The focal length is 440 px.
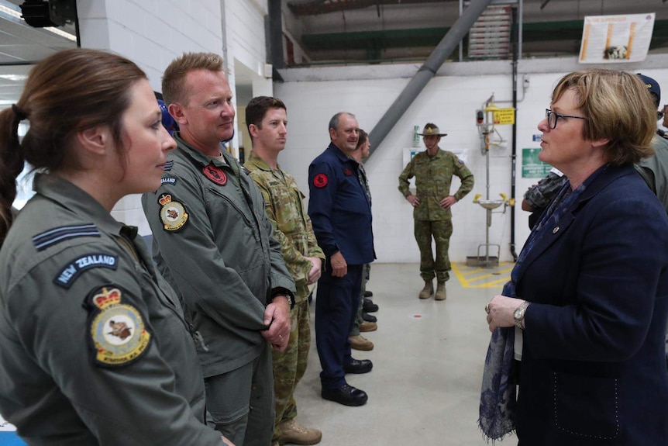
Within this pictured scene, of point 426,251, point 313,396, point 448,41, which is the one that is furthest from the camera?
point 448,41

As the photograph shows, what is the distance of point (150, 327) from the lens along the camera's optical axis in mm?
730

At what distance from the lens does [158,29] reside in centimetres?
288

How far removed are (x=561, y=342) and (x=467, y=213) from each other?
17.2ft

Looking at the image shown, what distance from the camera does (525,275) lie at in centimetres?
127

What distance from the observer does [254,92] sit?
19.1ft

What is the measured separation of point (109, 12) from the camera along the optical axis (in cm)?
232

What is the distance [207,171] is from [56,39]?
2.15 m

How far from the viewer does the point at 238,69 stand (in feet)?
16.2

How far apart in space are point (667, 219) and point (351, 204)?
192 cm

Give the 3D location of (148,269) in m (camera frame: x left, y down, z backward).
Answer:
(0.37, 0.09, -0.89)

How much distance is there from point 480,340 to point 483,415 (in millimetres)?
2262

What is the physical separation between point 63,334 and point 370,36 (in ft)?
27.5

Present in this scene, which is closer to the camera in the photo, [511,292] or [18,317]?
[18,317]

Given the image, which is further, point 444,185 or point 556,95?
point 444,185

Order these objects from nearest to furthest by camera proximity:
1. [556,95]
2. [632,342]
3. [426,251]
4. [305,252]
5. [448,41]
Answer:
[632,342]
[556,95]
[305,252]
[426,251]
[448,41]

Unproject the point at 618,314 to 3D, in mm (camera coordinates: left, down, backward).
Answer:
(-676, 217, -1051)

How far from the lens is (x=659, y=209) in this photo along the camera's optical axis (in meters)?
1.08

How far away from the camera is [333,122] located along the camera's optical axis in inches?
116

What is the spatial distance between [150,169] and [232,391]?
847 mm

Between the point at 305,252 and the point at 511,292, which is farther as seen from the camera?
the point at 305,252

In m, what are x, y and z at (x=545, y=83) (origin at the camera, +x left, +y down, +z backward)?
(-2.82, -1.85, -5.89)

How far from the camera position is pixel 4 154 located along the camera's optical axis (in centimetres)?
74
